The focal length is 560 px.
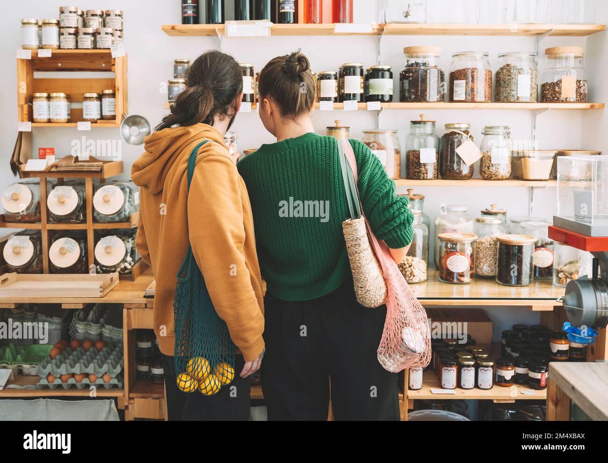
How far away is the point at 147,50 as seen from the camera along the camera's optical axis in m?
2.61

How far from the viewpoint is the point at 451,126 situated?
2465mm

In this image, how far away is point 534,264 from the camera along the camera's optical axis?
2.42 metres

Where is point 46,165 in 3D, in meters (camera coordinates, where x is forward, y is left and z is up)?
(2.36, 1.09, 0.28)

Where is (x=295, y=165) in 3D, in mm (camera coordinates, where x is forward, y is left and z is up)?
(1429, 21, 169)

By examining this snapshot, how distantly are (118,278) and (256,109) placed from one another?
3.21ft

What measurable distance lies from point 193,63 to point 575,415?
3.78 ft

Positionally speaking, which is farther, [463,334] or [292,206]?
[463,334]

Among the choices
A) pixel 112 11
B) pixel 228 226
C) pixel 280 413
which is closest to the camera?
pixel 228 226

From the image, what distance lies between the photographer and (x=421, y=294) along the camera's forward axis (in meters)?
2.14

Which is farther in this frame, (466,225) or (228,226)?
(466,225)

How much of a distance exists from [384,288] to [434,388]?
37.7 inches

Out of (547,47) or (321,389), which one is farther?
(547,47)

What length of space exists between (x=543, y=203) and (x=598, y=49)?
723 millimetres

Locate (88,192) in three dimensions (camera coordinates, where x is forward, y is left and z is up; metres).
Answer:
(2.36, 0.91, 0.16)

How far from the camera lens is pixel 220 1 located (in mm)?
2443

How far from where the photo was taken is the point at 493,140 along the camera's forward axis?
2.49 metres

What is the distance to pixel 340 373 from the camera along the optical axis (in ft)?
4.92

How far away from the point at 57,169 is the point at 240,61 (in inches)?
37.6

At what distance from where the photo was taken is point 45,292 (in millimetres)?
2176

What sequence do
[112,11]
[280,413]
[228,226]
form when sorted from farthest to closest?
[112,11], [280,413], [228,226]

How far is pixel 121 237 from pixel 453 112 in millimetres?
1619

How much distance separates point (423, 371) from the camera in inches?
94.6
